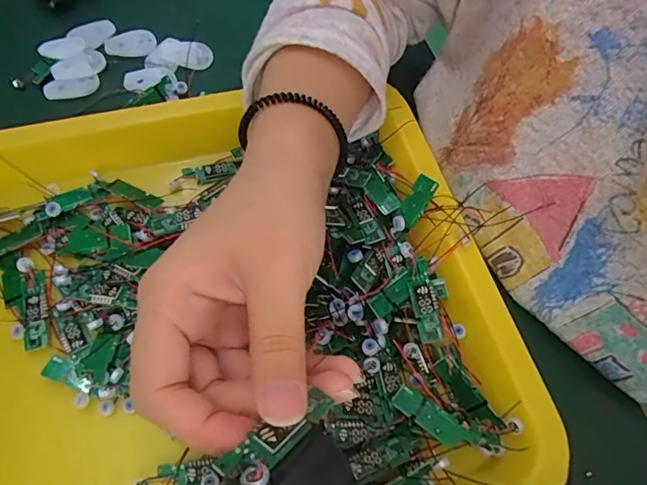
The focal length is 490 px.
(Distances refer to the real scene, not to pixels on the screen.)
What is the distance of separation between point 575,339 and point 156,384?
0.221 m

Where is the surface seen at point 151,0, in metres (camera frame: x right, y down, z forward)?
(-0.142, -0.199, 0.395)

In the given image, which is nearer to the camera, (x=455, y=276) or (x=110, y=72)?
(x=455, y=276)

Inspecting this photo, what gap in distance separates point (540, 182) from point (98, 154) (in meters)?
0.249

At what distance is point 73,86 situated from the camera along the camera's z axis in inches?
12.77

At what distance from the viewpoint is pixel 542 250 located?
0.888 ft

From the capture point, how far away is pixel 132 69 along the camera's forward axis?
33.4 cm

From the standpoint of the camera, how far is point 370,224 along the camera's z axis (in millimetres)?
276

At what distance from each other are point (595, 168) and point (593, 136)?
15 mm

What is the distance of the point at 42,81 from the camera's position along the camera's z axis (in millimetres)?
327

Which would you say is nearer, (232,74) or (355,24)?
(355,24)

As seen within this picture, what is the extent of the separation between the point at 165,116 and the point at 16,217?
104 mm

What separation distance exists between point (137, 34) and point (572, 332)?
341 millimetres

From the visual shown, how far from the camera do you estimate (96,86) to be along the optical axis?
0.327m

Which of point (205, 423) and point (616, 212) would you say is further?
point (616, 212)

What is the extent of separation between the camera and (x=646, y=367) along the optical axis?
24.7 cm

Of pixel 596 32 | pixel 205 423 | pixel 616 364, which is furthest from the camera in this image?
pixel 616 364

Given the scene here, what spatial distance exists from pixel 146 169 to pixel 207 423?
0.203 m

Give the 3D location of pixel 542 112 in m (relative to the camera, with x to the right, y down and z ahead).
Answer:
(0.102, -0.061, 0.236)

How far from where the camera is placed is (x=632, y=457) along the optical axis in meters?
0.269

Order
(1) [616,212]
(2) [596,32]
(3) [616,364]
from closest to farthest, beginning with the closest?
(2) [596,32], (1) [616,212], (3) [616,364]

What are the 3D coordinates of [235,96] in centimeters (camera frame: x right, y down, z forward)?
(-5.5, -9.1, 30.4)

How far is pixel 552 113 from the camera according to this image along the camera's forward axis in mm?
234
